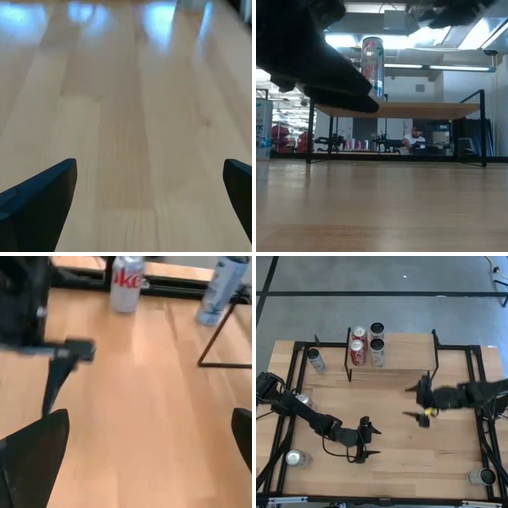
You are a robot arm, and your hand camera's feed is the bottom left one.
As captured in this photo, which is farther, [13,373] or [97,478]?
[13,373]

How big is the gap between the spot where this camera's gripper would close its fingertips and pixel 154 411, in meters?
0.279

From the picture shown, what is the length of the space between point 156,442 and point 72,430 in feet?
0.425

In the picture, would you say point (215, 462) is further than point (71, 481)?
Yes

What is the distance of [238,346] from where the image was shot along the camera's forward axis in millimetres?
521

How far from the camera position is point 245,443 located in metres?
0.096

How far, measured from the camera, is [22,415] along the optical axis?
346 mm

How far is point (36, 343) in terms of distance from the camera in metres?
0.258

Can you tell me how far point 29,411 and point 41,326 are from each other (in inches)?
6.31

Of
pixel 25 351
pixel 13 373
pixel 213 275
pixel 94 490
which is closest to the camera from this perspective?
pixel 25 351

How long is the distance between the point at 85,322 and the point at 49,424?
443 millimetres

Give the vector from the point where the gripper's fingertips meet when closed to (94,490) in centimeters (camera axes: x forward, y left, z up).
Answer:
(18.8, 5.2, -12.4)

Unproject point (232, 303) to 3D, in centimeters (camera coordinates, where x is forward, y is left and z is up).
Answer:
(62.8, -29.7, 21.8)

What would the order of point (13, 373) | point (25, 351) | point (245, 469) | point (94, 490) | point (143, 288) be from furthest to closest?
point (143, 288) → point (13, 373) → point (245, 469) → point (94, 490) → point (25, 351)

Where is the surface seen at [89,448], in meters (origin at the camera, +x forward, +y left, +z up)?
(0.331, 0.052, -0.096)

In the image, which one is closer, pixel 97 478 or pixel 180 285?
pixel 97 478

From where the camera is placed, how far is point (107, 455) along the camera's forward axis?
0.327 meters

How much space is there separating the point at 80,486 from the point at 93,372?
0.195 meters

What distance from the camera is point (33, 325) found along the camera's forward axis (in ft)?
0.780

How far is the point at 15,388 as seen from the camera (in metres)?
0.375

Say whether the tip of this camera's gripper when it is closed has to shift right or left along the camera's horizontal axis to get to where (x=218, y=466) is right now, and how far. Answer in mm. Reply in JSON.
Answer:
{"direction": "right", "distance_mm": 129}

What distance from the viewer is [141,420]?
371 millimetres

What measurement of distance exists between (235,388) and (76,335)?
0.335 meters

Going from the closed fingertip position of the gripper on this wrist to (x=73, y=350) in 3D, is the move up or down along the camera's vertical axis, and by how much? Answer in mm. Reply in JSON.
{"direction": "up", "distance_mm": 53}

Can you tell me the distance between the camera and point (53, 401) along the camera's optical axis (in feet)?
0.857

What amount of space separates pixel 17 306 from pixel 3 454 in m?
0.191

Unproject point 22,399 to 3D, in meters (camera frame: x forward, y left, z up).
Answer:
(0.363, 0.165, -0.028)
